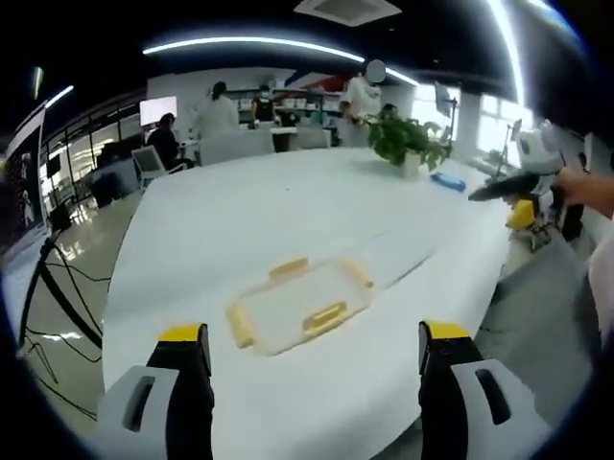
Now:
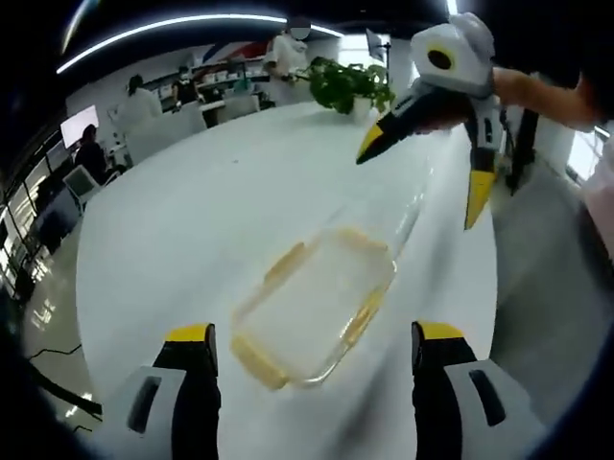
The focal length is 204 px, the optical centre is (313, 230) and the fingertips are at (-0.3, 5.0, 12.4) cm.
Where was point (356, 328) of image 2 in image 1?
[315, 327]
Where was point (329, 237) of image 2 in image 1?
[333, 263]
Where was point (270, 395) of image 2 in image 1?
[237, 349]
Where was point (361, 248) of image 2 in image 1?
[353, 278]
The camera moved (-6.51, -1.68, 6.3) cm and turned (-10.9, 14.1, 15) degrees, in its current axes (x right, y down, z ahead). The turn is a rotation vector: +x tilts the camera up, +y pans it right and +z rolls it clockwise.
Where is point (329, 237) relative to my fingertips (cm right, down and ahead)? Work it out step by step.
Match in image 1: (333, 263)
Lens distortion: small
Corrected for the turn = (333, 263) rotated by (10.9, -14.1, -15) degrees = (286, 225)
Shift in x = 286 − 329 = -43 px
Pixels from centre = 286 − 313 = -27 px
Depth = (focal length × move right − pixels from centre × move ahead) / shift = (204 × (-6.51) − (-27) × 6.3) / (-43) = (-1328.04 − (-170.1)) / (-43) = -1157.94 / (-43) = 26.9 cm
Right of the camera = (x − centre x) × depth / focal length = (329 − 313) × 26.9 / 204 = 2.1 cm
Down from the camera = (y − centre y) × depth / focal length = (237 − 230) × 26.9 / 204 = 0.9 cm
Offset = (right, down, depth) − fingertips = (2.1, 0.9, 26.9) − (-0.3, 5.0, 12.4) = (2.4, -4.1, 14.5) cm
Between the fingers? no
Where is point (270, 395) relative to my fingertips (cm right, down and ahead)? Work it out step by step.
Match in image 1: (237, 349)
Lens distortion: too large to triangulate
Depth by eye ≈ 13.1 cm
Right of the camera ≈ -3.7 cm
Down from the camera ≈ 14.4 cm
Offset = (right, down, depth) − fingertips = (-3.7, 14.4, 13.1) − (-0.3, 5.0, 12.4) = (-3.4, 9.4, 0.7) cm
Between the fingers? no
